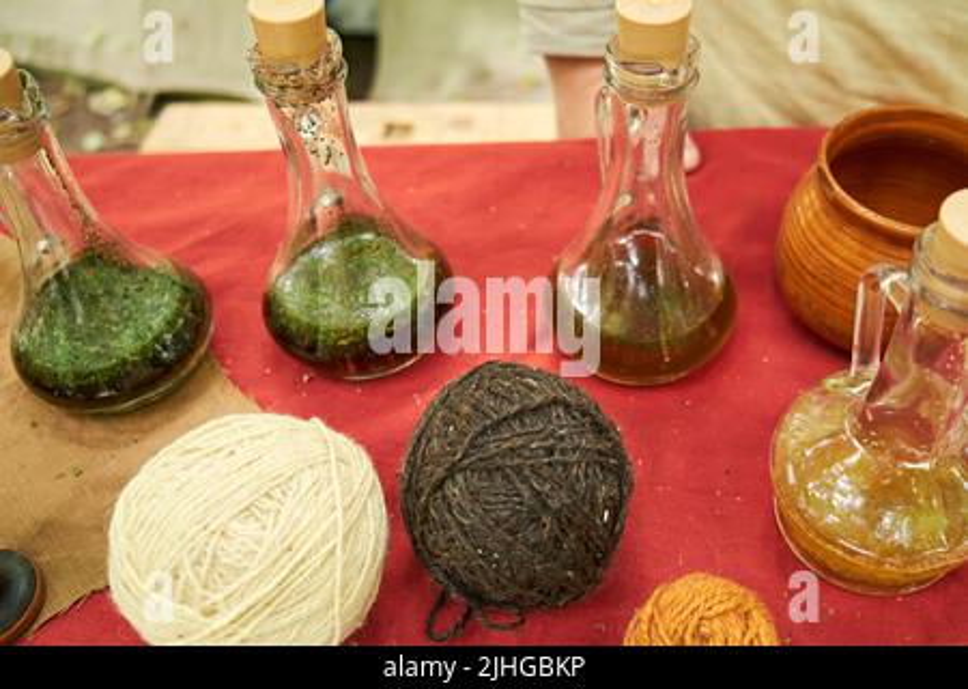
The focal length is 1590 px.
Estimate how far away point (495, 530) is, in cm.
63.8
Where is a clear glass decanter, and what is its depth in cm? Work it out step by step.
Position in the image: (646, 233)
Edges: (642, 61), (650, 384)
Size in the image = sqrt((650 - 642)**2 + (384 - 61)**2) = 323 px
Real size ~ 15.2 cm
Depth = focal length * real size / size in the image = 1590 * 15.2 / 323 = 74.8 cm
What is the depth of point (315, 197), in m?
0.759
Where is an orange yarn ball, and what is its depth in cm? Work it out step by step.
Position in the image: (702, 616)
Edges: (635, 616), (769, 614)
Size in the image = sqrt((769 - 635)**2 + (616 - 614)**2) = 134 px
Real size ~ 5.3 cm
Depth = focal length * real size / size in the image = 1590 * 5.3 / 134 = 62.9 cm
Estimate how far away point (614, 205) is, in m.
0.749
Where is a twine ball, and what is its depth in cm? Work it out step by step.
Position in the image: (250, 537)
Edges: (108, 567), (386, 511)
Size in the image = sqrt((386 - 108)**2 + (567 - 511)**2) = 284 px
Real size ~ 11.6 cm
Depth = focal length * real size / size in the image = 1590 * 11.6 / 284 = 64.9 cm
